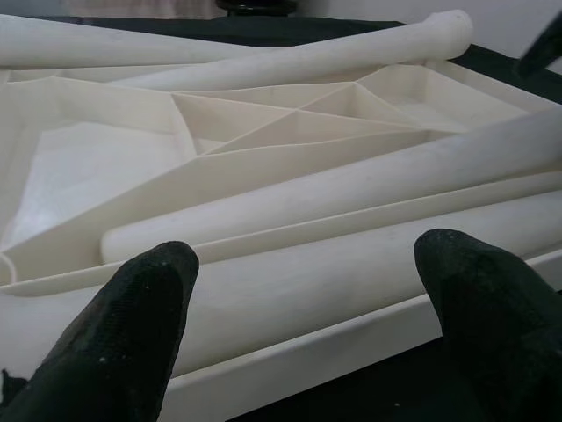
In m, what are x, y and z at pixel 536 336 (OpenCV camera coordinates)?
(0.042, 0.021, 0.059)

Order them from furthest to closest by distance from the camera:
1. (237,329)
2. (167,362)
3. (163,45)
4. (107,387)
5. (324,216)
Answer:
(163,45)
(324,216)
(237,329)
(167,362)
(107,387)

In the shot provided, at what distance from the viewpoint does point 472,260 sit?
0.246 feet

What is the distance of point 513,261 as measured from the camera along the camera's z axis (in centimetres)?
7.1

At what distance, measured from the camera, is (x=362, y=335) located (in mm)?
129

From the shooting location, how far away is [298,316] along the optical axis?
124 millimetres

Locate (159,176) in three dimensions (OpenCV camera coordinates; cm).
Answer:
(-5.9, -1.7, 16.9)

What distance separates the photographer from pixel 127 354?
6.1 centimetres

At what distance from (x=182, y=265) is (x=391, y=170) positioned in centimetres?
12.1

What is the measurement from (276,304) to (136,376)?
6.5 centimetres

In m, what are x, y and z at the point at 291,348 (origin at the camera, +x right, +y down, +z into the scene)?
(0.002, 0.045, 0.116)

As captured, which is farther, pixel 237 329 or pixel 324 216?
pixel 324 216

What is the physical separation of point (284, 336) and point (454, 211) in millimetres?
105

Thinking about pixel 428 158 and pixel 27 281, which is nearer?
pixel 27 281

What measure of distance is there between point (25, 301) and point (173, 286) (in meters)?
0.071

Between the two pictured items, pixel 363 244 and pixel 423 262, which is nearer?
pixel 423 262

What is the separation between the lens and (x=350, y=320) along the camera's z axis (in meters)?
0.126

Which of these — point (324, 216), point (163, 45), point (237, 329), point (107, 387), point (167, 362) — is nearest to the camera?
point (107, 387)

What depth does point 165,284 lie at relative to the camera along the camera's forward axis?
7.9 cm

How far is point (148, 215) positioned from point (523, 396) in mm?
156

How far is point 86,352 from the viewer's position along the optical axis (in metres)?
0.057

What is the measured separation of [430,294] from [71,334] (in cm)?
8.2

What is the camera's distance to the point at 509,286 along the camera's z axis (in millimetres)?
66
